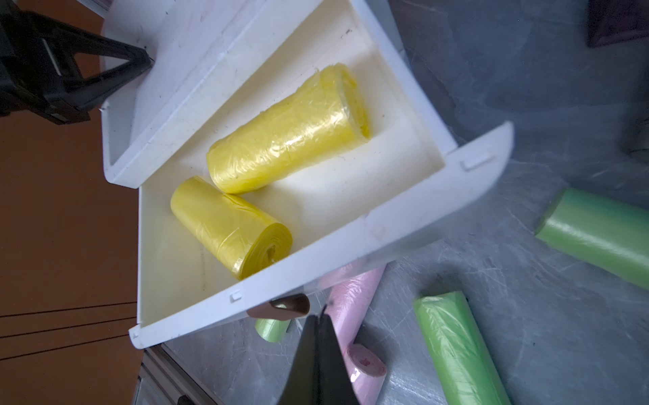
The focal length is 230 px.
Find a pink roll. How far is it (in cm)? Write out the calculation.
Location: (350, 296)
Opposite edges: (329, 295), (367, 310)
Size in the image = sqrt((367 - 329)^2 + (310 - 295)^2) = 41 px
Real size: about 4.7 cm
Distance from the camera = focal length * real size / size in the image = 230 * 4.7 / 41 = 26.4 cm
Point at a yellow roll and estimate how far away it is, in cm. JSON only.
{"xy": [314, 125], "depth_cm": 13.6}
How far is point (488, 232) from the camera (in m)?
0.244
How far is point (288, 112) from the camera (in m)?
0.145
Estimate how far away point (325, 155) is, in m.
0.148
